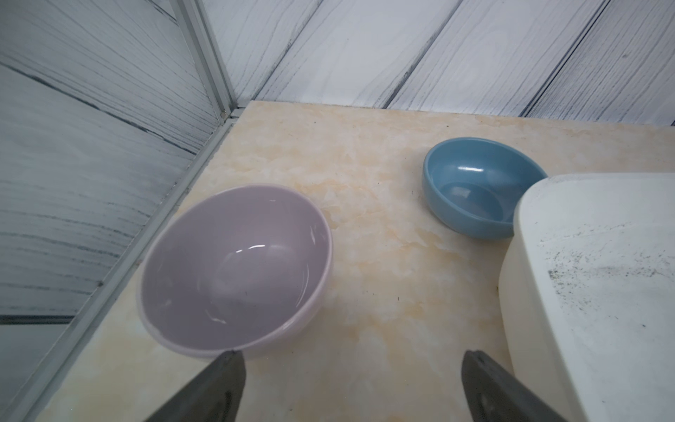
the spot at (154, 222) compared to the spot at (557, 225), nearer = the spot at (557, 225)
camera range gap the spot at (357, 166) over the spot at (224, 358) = 20.3 cm
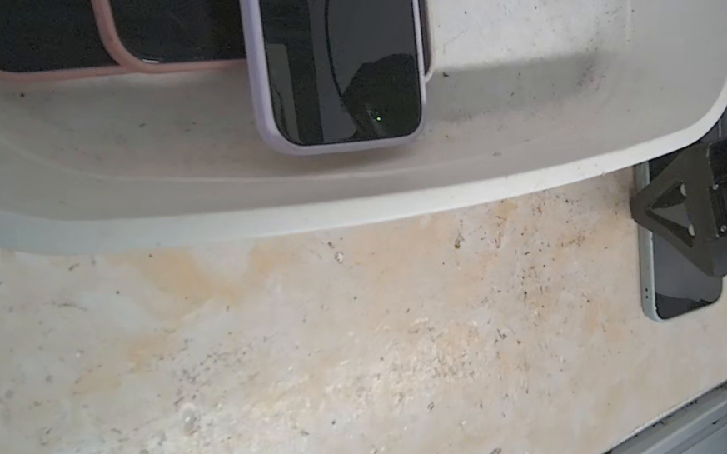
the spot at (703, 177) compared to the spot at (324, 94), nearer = the spot at (324, 94)
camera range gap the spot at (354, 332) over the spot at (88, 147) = 5.1 cm
